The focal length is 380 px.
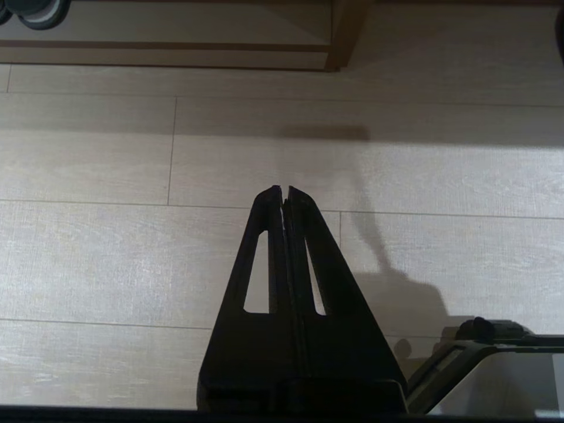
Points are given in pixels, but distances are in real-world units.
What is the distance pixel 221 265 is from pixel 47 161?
0.351 m

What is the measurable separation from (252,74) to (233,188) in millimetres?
208

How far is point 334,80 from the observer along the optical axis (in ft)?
2.230

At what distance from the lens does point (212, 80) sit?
66.7 centimetres

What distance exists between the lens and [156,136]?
64.4cm

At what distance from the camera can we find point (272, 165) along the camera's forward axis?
0.648 metres

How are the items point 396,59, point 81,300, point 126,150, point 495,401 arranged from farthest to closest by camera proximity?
point 396,59, point 126,150, point 81,300, point 495,401

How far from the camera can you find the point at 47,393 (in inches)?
22.09

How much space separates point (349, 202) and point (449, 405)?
343mm

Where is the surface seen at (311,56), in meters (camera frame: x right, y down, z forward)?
(0.047, -0.256, 0.635)

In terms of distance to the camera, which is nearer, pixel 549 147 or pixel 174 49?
pixel 174 49

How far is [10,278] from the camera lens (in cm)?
58.8

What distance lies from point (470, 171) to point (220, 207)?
423 mm

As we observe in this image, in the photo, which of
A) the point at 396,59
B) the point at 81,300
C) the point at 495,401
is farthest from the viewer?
the point at 396,59

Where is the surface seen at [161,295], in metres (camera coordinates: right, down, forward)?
(-0.195, 0.134, 0.599)

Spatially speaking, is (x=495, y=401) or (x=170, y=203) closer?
(x=495, y=401)

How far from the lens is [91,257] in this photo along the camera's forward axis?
23.71 inches

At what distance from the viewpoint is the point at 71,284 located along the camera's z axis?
1.944ft

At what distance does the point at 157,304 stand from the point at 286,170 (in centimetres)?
30.5

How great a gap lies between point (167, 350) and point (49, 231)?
0.916ft

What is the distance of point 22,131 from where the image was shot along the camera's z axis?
0.630 m

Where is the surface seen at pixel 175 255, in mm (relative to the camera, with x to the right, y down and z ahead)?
(-175, 72, 612)

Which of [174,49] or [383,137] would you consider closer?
[174,49]
